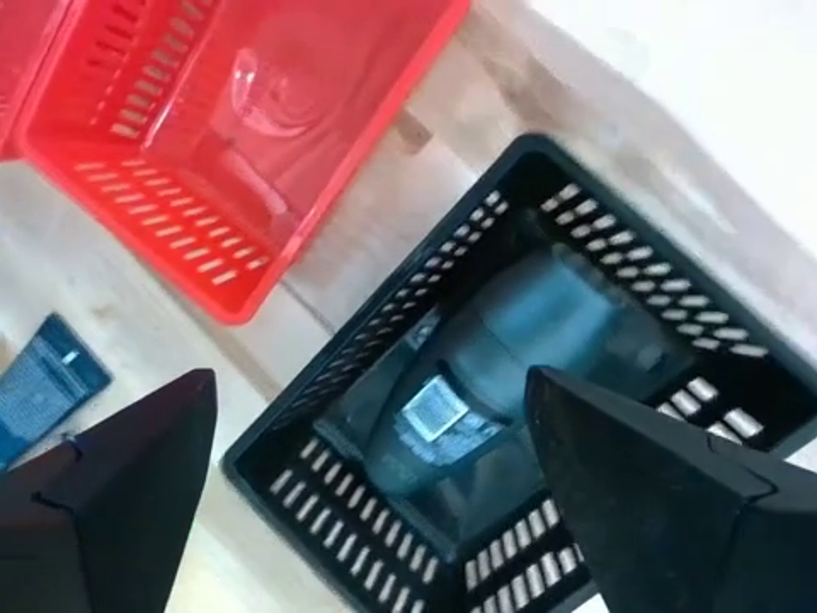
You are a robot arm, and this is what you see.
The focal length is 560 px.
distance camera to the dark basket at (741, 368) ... 16.2cm
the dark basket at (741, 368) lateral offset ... Right 11.1cm
